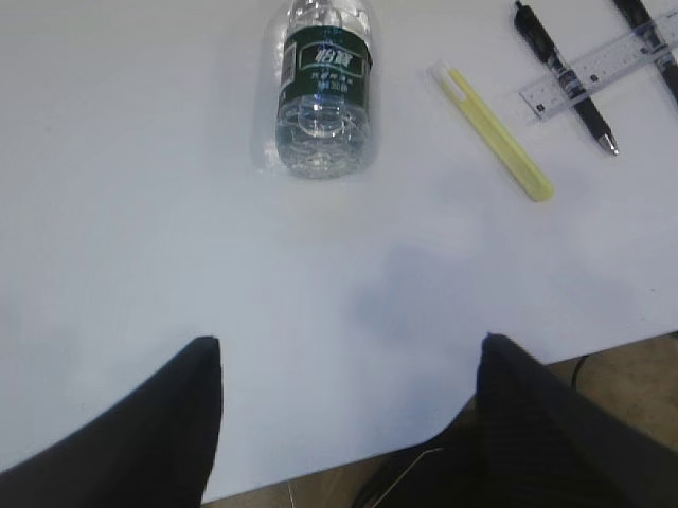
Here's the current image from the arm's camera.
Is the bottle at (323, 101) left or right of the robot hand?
left
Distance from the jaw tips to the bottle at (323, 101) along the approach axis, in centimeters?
22.5cm
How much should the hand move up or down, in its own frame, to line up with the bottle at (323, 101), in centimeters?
3.6cm up
